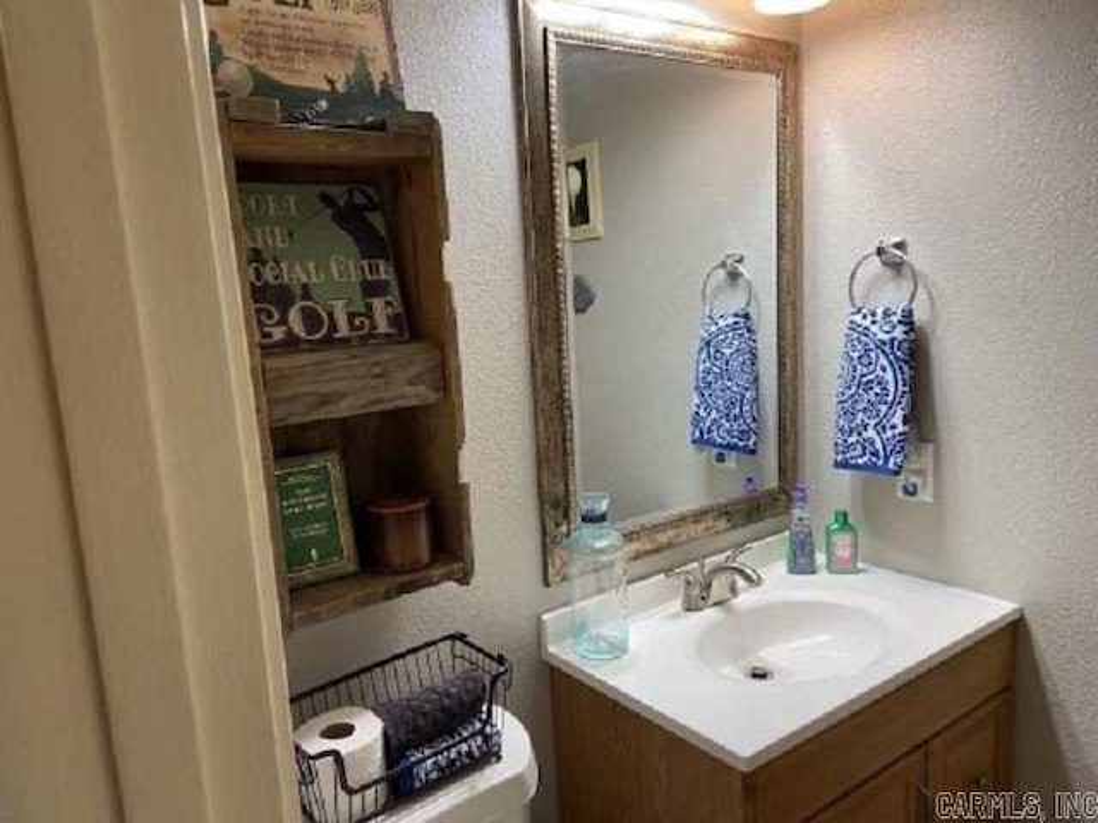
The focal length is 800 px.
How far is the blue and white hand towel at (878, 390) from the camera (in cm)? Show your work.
Edges: (879, 306), (869, 472)
Real size ≈ 33.8 cm
Size in the image = √((879 - 869)² + (472 - 306)²) = 166 px
Depth = focal length × real size / size in the image = 800 × 33.8 / 166 = 162.9 cm
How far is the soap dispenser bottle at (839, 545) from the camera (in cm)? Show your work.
Edges: (842, 509), (841, 573)
Real size ≈ 14.3 cm
Size in the image = √((842 - 841)² + (573 - 509)²) = 64 px
Depth = focal length × real size / size in the image = 800 × 14.3 / 64 = 178.8 cm
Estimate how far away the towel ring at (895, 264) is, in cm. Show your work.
Edges: (847, 281), (919, 281)
Real size ≈ 14.7 cm
Size in the image = 919 - 847 = 72 px
Depth = focal length × real size / size in the image = 800 × 14.7 / 72 = 163.3 cm
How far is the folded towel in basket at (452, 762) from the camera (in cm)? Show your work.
Edges: (390, 784), (500, 730)
Real size ≈ 16.6 cm
Size in the image = √((500 - 390)² + (784 - 730)²) = 123 px
Depth = focal length × real size / size in the image = 800 × 16.6 / 123 = 108.0 cm
